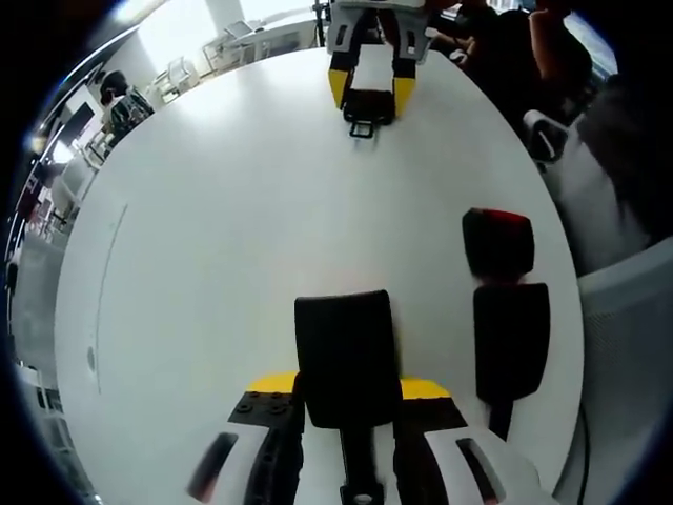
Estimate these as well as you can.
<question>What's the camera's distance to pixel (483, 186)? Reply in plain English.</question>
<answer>Its depth is about 16.2 centimetres.</answer>
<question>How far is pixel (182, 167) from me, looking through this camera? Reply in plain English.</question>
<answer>20.5 centimetres or so.</answer>
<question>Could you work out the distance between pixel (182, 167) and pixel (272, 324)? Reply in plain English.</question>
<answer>23.6 centimetres or so.</answer>
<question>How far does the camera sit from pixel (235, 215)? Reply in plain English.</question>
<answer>17.1 centimetres from the camera.</answer>
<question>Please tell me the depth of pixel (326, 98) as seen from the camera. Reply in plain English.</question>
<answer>21.7 centimetres, roughly.</answer>
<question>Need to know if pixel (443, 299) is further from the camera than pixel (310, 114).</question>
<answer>no</answer>
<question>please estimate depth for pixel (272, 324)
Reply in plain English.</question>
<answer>About 14.1 centimetres.</answer>
